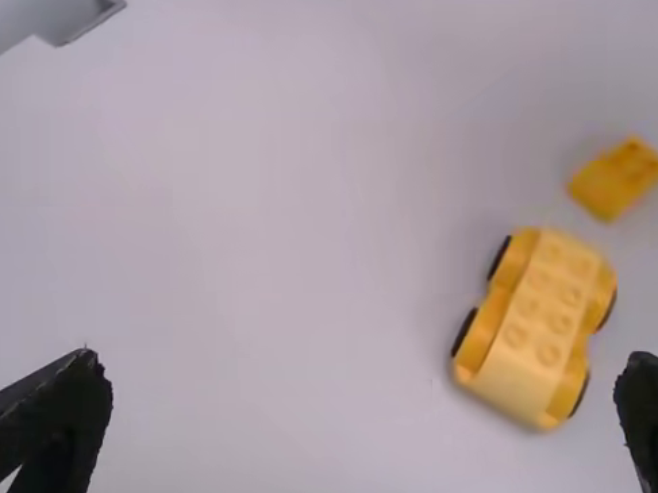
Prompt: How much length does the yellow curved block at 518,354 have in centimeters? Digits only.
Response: 9.0

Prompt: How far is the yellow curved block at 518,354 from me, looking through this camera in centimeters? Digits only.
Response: 23.3

